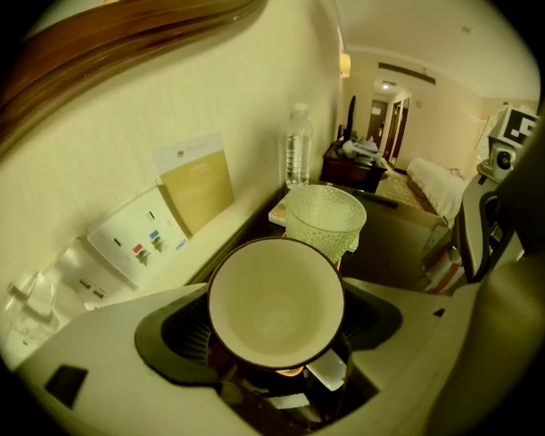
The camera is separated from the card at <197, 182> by 16 cm.
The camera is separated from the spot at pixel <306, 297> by 9 cm.
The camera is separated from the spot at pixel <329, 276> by 9 cm.
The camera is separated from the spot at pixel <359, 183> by 99 cm.
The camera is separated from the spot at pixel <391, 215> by 28 cm.
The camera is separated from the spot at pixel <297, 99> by 33 cm.
